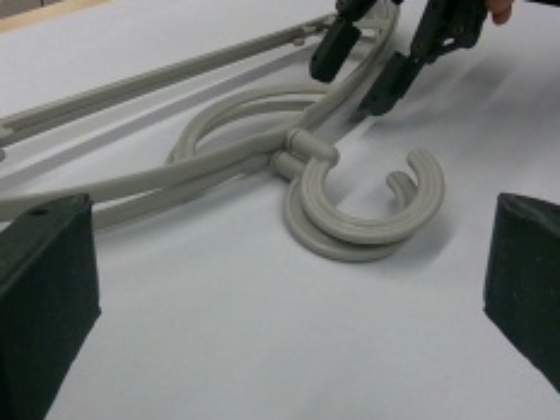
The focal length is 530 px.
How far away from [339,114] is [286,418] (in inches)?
8.11

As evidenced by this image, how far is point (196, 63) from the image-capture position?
33.2cm

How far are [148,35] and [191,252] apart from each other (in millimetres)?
265

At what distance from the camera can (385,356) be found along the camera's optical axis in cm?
20.1

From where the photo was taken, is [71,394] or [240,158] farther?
[240,158]

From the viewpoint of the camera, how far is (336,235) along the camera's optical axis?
0.234m

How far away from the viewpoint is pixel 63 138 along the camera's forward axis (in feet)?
0.998

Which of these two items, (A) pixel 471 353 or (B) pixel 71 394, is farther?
(A) pixel 471 353

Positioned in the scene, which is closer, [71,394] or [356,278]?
[71,394]

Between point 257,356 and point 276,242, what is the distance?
0.201 ft

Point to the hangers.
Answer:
(105, 187)

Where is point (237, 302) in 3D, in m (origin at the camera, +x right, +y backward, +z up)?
(-0.018, -0.216, -0.038)

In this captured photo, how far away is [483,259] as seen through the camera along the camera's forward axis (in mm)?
241

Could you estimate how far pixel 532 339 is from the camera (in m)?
0.092

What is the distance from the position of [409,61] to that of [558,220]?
0.224m

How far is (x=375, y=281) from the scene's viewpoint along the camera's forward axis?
0.751ft

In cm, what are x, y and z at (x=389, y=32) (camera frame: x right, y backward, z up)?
(7.9, -37.6, 12.8)

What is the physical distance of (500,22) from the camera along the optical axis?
31.2 cm
